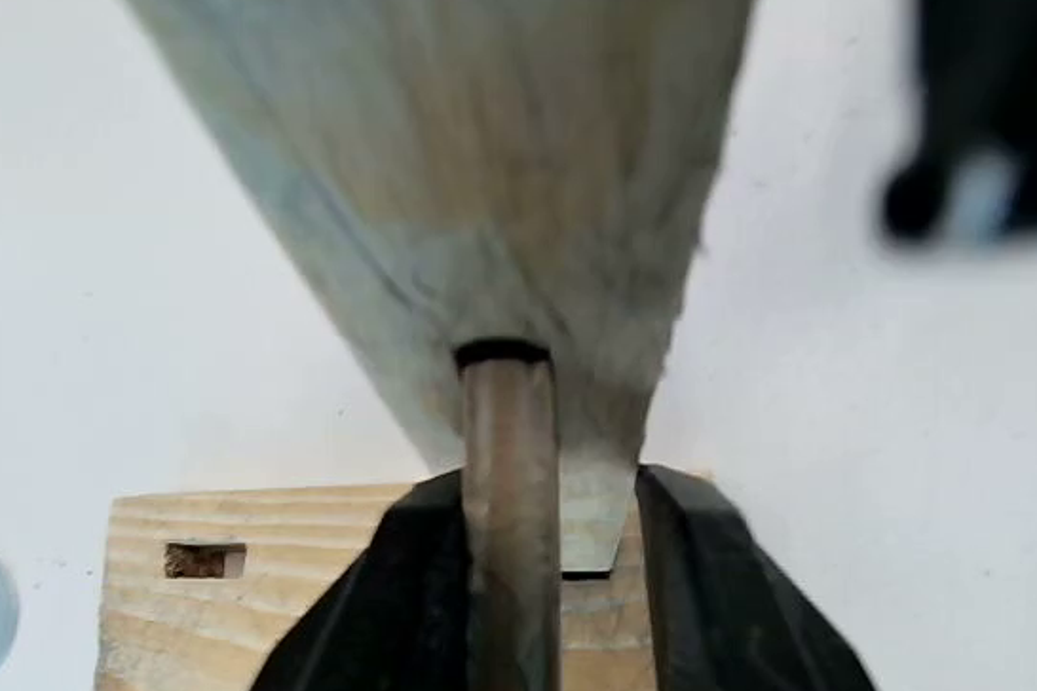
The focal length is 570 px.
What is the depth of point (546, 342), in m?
0.07
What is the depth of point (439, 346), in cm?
7.3
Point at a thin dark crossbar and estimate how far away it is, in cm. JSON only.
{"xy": [509, 551], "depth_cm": 7.3}
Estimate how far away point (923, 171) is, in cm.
19.1
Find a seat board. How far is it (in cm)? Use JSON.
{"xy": [173, 659], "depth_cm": 17.0}
